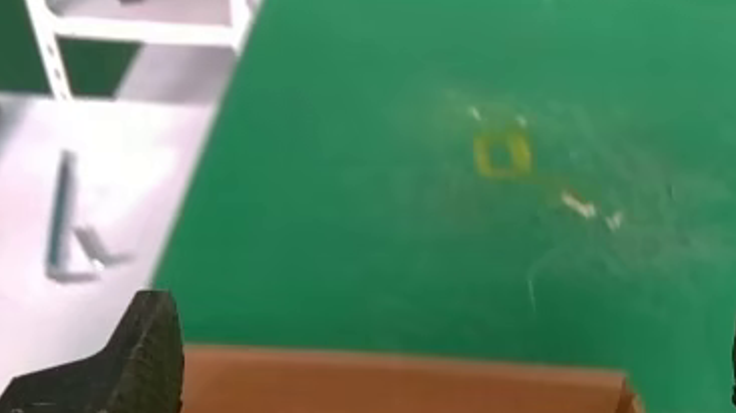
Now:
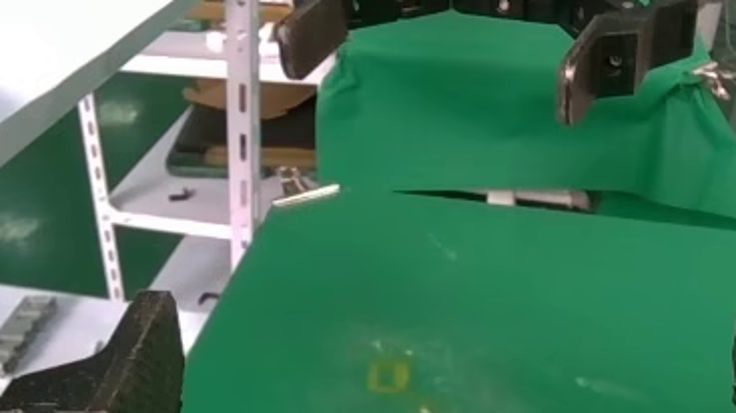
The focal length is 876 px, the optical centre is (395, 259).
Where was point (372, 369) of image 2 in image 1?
[476, 147]
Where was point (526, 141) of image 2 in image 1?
out of view
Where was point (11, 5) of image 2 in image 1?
out of view
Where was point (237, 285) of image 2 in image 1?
[257, 48]
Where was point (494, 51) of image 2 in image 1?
out of view
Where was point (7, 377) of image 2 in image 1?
out of view
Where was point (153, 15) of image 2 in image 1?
out of view
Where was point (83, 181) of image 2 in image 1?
out of view
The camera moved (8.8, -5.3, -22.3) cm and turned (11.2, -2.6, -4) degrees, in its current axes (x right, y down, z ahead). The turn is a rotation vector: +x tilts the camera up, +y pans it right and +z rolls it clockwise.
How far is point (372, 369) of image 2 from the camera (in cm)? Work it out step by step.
In image 1: (476, 147)
Lens distortion: small
With the camera's turn undone = (476, 147) rotated by (-11.2, 2.6, 4) degrees = (518, 326)
Disparity in x = 518 - 372 = 146 px
Pixels from centre = 518 - 395 = 123 px
Depth = (focal length * move right - pixels from centre * move ahead) / disparity = (876 * 8.8 - 123 * (-22.3)) / 146 = (7708.8 - (-2742.9)) / 146 = 10451.7 / 146 = 71.6 cm
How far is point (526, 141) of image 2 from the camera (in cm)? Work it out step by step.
In image 1: out of view, so can't triangulate
Estimated depth ≈ 146.0 cm
